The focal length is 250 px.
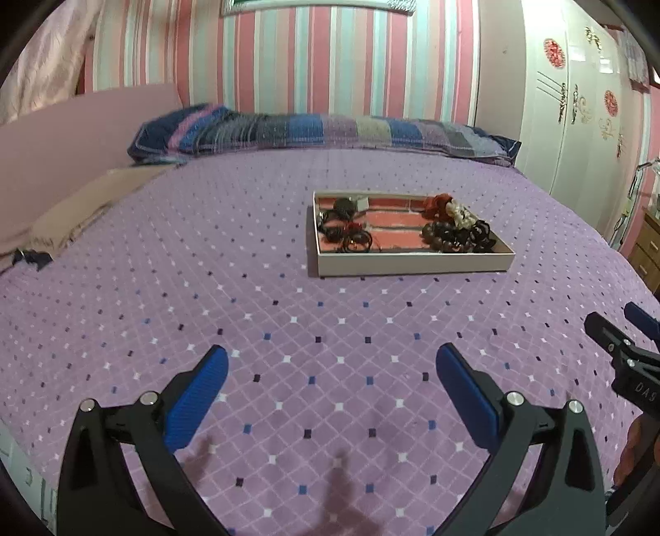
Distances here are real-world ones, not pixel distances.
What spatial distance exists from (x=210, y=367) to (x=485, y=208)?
717 millimetres

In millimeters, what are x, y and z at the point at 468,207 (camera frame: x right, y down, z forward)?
(359, -165, 578)

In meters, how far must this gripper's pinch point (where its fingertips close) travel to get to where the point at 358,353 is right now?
0.126

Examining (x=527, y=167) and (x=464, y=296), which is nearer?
(x=464, y=296)

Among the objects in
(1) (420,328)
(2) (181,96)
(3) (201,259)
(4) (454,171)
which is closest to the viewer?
(1) (420,328)

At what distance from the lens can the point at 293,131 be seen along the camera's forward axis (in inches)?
42.26

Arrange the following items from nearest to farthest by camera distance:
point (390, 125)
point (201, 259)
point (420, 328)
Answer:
point (420, 328)
point (201, 259)
point (390, 125)

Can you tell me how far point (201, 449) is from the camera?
15.5 cm

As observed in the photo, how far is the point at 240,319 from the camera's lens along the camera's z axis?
271 mm

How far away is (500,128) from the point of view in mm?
1191

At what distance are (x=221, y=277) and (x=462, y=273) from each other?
354mm

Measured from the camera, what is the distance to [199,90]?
137.4cm

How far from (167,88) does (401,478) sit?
223.7 centimetres

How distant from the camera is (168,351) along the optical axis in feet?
0.740

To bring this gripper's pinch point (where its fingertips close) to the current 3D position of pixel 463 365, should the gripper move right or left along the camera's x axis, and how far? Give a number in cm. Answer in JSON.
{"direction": "right", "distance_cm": 5.2}

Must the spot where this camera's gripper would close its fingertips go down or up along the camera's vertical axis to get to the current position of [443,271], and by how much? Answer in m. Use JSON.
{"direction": "up", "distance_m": 0.033}

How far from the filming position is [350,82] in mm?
1407

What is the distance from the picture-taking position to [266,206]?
534 millimetres

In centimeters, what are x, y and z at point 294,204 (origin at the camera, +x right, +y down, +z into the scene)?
(-8.0, -14.4, 53.9)

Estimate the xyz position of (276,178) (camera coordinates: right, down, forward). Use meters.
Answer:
(-0.159, -0.269, 0.700)

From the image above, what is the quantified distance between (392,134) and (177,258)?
1.114 m

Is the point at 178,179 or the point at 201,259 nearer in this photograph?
the point at 201,259

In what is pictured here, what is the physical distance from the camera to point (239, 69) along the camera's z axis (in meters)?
1.314

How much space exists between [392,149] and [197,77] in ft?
5.190

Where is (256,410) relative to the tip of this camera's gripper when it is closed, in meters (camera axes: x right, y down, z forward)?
(-0.064, 0.088, 0.060)

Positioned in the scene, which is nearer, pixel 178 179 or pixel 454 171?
pixel 178 179

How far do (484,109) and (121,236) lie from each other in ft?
7.007
